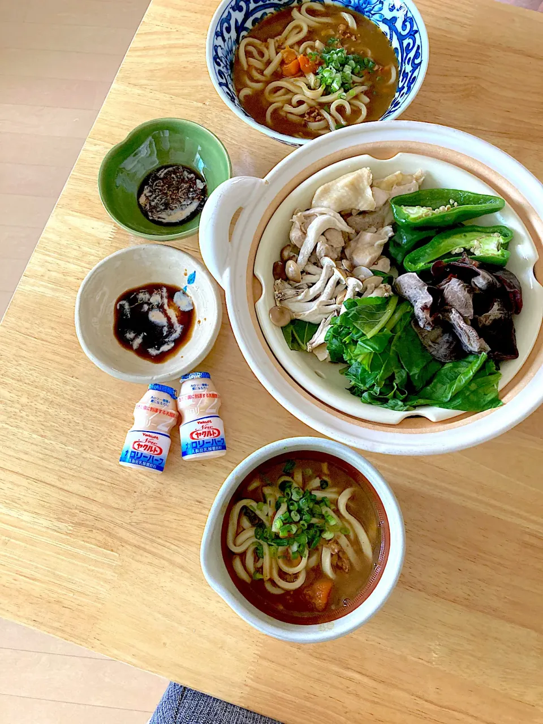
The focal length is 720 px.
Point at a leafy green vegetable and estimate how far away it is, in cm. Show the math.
Location: (404, 362)
Opposite edges: (330, 327), (496, 405)
Size in the image = √((496 - 330)² + (405 - 327)²) = 183 px
Physical size ≈ 14.6 cm
Depth = focal length · physical size / size in the image = 720 · 14.6 / 183 = 57.4 cm
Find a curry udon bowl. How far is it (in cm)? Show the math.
Location: (343, 582)
Opposite edges: (264, 633), (360, 455)
Size in the image = √((360 - 264)² + (633 - 455)²) = 202 px
Physical size ≈ 16.2 cm
Depth = focal length · physical size / size in the image = 720 · 16.2 / 202 = 57.7 cm
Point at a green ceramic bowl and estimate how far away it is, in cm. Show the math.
Location: (151, 157)
Opposite edges: (106, 209), (211, 132)
Size in the image = √((211 - 106)² + (209 - 132)²) = 130 px
Physical size ≈ 12.2 cm
Depth = focal length · physical size / size in the image = 720 · 12.2 / 130 = 67.6 cm
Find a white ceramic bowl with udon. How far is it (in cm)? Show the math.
Location: (262, 618)
Opposite edges: (203, 569), (403, 522)
Size in the image = √((403 - 203)² + (569 - 522)²) = 205 px
Physical size ≈ 15.8 cm
Depth = focal length · physical size / size in the image = 720 · 15.8 / 205 = 55.5 cm
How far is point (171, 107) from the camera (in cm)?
70.7
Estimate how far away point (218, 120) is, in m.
0.701
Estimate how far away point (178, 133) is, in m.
0.678
